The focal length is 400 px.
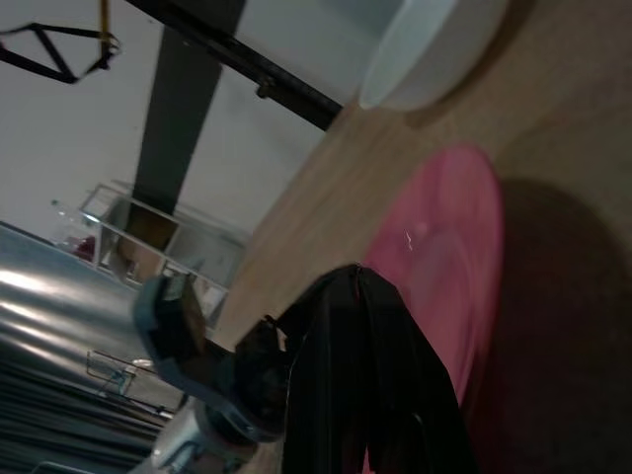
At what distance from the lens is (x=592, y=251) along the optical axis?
0.14m

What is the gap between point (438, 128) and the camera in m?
0.28

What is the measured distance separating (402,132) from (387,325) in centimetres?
29.9

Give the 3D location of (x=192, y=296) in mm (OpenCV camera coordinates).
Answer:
(-72, 40, 236)

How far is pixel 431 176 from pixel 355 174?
225 mm

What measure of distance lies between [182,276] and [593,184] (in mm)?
207

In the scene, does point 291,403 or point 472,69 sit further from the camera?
point 472,69

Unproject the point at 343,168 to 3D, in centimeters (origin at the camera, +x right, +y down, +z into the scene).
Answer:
(3.6, -7.5, 48.5)

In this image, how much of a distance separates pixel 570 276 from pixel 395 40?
298mm

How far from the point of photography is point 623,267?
123 millimetres

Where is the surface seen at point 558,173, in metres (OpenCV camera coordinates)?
(0.101, -0.023, 0.162)

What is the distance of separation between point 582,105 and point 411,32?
0.744ft

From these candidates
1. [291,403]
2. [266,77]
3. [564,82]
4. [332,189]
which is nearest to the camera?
[291,403]

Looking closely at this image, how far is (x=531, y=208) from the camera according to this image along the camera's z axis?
0.17m

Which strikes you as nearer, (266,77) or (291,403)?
(291,403)

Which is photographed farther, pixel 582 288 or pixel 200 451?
pixel 200 451

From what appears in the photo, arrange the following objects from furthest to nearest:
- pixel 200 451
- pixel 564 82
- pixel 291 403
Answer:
pixel 200 451 > pixel 564 82 > pixel 291 403

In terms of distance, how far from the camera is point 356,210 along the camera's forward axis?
0.37 m

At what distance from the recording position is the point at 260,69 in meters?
1.06

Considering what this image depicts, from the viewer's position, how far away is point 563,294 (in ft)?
0.45

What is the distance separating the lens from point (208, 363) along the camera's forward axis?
0.23 metres

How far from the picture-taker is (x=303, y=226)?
53.6cm

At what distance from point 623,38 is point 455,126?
105 mm
